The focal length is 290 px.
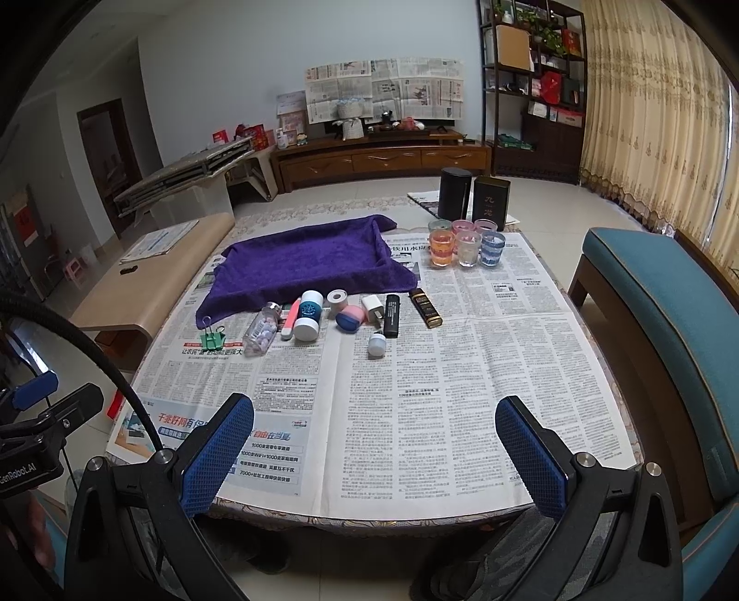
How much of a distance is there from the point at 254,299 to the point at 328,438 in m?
0.271

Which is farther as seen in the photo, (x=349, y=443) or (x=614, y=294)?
(x=614, y=294)

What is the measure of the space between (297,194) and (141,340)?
76.53 inches

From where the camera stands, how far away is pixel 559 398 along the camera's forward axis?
11.53 inches

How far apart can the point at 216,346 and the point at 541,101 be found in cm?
283.1

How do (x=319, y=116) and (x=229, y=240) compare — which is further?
(x=319, y=116)

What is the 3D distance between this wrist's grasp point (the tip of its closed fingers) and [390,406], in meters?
0.202

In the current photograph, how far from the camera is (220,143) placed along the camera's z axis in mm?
2031

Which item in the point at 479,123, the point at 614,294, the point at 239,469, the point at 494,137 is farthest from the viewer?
the point at 479,123

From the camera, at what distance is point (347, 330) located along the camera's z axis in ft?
1.350

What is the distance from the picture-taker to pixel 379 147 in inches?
78.95

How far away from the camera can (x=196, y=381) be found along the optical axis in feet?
1.187

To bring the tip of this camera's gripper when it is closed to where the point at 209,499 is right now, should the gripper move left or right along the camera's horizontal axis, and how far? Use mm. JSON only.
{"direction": "left", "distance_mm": 53}

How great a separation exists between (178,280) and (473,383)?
62.6 cm

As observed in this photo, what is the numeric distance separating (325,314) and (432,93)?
7.423ft

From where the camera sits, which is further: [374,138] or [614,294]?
[374,138]

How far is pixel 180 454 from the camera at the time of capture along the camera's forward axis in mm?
63

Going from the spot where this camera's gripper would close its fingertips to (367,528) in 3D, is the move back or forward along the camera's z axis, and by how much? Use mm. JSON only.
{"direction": "forward", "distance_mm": 92}

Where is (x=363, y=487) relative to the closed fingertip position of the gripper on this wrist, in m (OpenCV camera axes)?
(-0.013, 0.137, 0.122)

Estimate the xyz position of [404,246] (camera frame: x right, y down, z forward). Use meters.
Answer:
(0.060, -0.142, 0.569)

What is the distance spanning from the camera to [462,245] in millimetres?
476

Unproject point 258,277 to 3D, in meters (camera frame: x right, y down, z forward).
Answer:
(-0.232, -0.076, 0.529)

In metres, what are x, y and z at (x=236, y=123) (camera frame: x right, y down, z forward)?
(-1.328, -1.840, 2.032)

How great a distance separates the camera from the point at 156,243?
67.3 centimetres

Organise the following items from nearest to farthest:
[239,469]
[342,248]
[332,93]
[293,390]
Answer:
[239,469] → [293,390] → [342,248] → [332,93]

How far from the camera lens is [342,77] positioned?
166.0cm

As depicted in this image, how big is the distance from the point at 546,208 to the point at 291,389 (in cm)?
210.0
